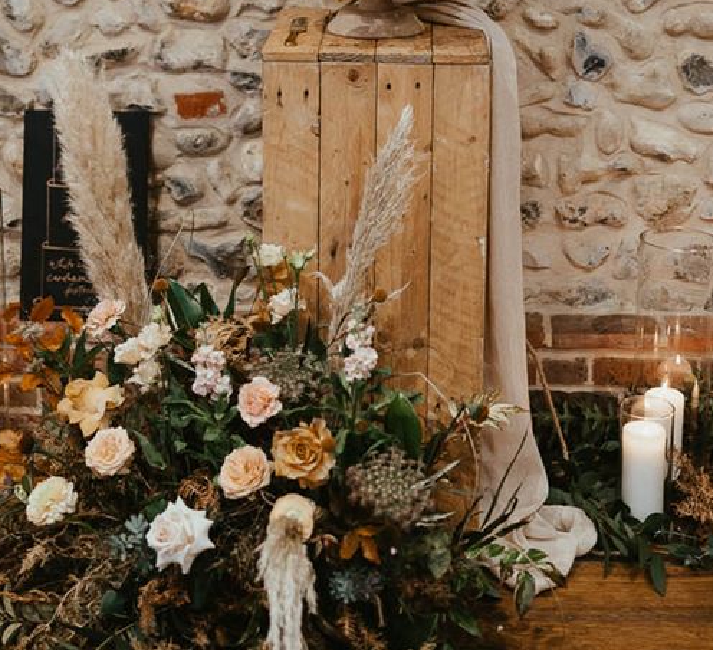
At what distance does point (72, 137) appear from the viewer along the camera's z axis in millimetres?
2573

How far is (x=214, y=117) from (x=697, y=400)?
1262 mm

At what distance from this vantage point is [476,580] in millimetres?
2617

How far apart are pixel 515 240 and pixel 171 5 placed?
99 cm

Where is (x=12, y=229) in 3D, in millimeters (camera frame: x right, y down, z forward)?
(-822, -229, 3362)

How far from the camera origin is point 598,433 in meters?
3.21

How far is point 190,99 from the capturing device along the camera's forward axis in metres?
3.24

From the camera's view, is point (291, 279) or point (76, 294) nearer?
point (291, 279)

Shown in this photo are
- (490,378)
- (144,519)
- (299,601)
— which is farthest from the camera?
(490,378)

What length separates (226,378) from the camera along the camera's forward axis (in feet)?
8.10

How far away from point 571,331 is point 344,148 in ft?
3.08

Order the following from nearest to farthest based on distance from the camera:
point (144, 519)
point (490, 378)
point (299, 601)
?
point (299, 601)
point (144, 519)
point (490, 378)

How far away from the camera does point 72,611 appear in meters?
2.49

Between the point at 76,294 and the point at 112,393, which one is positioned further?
the point at 76,294

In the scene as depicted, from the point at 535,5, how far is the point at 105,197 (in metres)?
1.14

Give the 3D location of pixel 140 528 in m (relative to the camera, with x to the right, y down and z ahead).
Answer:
(-0.37, 0.35, 2.45)

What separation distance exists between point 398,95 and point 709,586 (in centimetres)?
115

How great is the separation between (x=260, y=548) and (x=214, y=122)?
1335 mm

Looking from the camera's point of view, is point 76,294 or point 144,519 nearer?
point 144,519

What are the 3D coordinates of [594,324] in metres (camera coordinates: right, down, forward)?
(0.56, 0.00, 3.33)

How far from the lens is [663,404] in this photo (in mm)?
2916

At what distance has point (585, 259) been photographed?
331 centimetres

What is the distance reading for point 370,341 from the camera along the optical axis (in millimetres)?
2508
